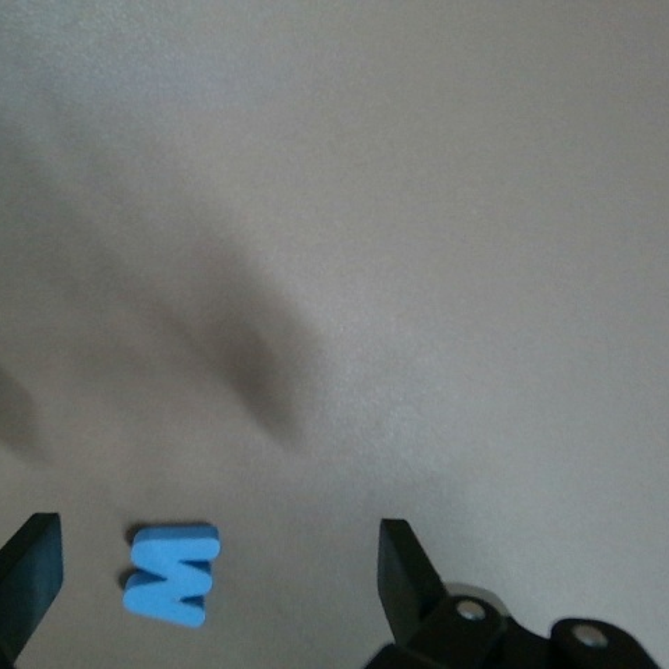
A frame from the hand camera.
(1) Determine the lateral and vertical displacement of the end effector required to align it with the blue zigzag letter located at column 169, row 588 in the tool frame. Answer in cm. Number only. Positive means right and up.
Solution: -2.1, -3.0
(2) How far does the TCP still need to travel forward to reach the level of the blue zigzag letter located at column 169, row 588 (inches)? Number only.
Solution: 1.1
